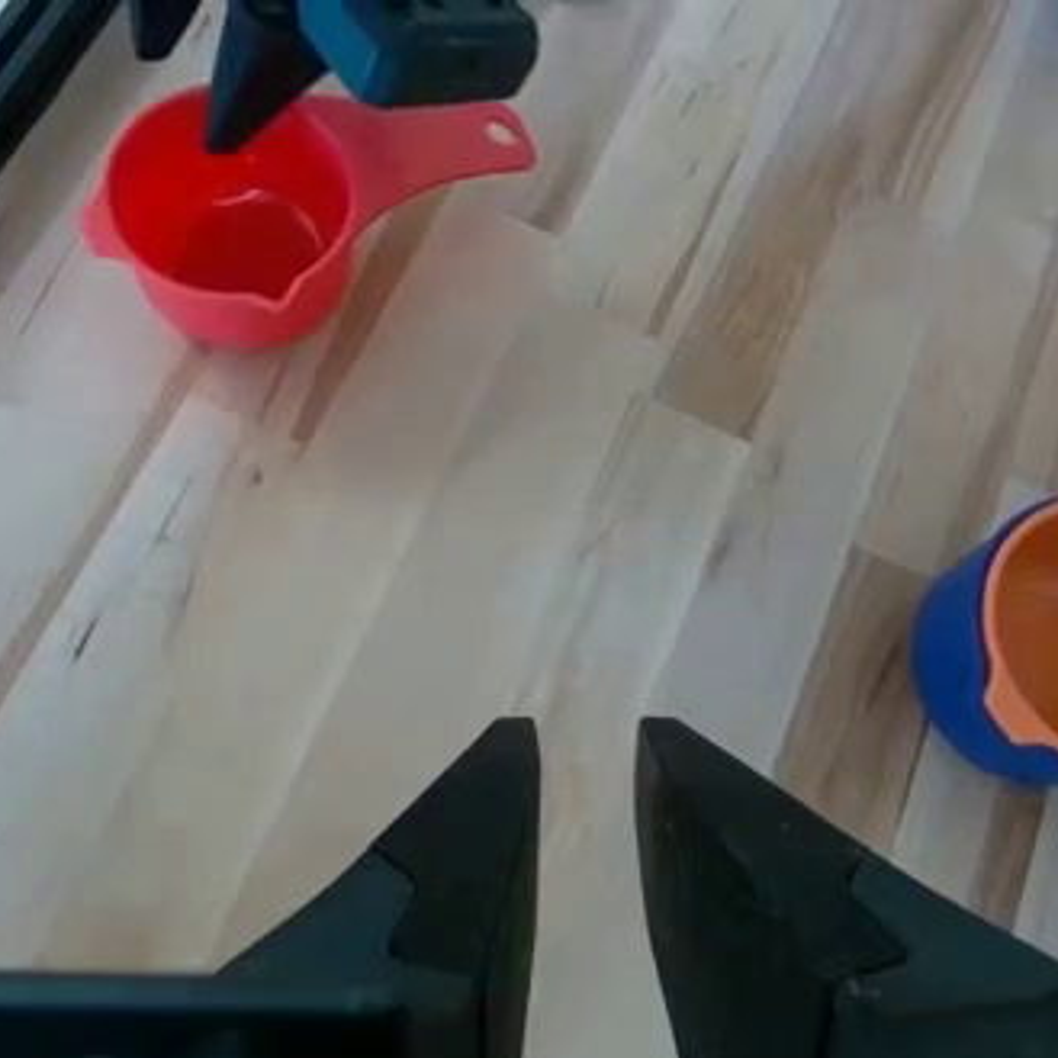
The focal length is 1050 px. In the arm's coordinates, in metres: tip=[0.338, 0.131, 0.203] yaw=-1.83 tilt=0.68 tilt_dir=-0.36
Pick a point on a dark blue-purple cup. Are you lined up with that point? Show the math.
Dark blue-purple cup: at (953, 670)
Where the gripper would land if lowered straight down: (482, 881)
Offset right in the image: about 0.137 m
Offset up in the image: about 0.059 m
Image right, in the arm's axes = (cos(yaw), sin(yaw)) = (cos(-1.83), sin(-1.83)) = (-0.256, -0.967)
Image up, in the arm's axes = (-sin(yaw), cos(yaw)) = (0.967, -0.256)
Move = offset right * image right + offset up * image up = 0.137 * (-0.256, -0.967) + 0.059 * (0.967, -0.256) = (0.022, -0.148) m
New position = tip + move = (0.338, 0.131) + (0.022, -0.148) = (0.360, -0.017) m
Length of the move = sqrt(0.022^2 + (-0.148)^2) = 0.150 m
Lined up (within 0.02 m)? 0.150 >= 0.02, so no
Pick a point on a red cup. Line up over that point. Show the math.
Red cup: at (223, 220)
Where the gripper would land if lowered straight down: (482, 881)
Offset right in the image: about -0.092 m
Offset up in the image: about 0.217 m
Image right, in the arm's axes = (cos(yaw), sin(yaw)) = (cos(-1.83), sin(-1.83)) = (-0.256, -0.967)
Image up, in the arm's axes = (-sin(yaw), cos(yaw)) = (0.967, -0.256)
Move = offset right * image right + offset up * image up = -0.092 * (-0.256, -0.967) + 0.217 * (0.967, -0.256) = (0.233, 0.033) m
New position = tip + move = (0.338, 0.131) + (0.233, 0.033) = (0.571, 0.164) m
Length of the move = sqrt(0.233^2 + 0.033^2) = 0.235 m
Lined up before moving (within 0.02 m)? 0.235 >= 0.02, so no
